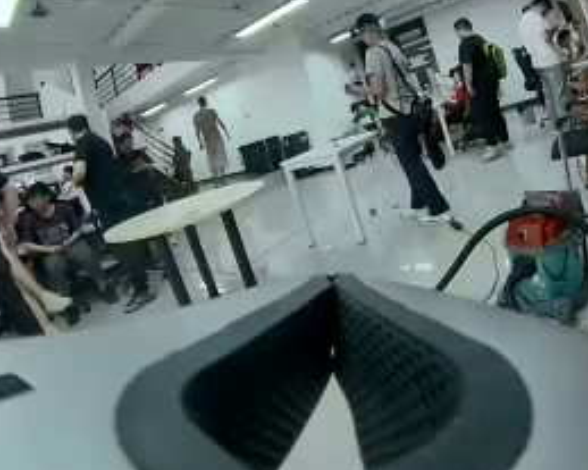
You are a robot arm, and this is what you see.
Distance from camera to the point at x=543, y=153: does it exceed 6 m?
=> No
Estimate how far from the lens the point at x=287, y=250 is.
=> That's 3.21 m.
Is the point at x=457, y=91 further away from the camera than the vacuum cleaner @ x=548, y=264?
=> Yes
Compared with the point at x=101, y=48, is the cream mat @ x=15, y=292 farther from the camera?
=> No cream mat in view, so I can't say.
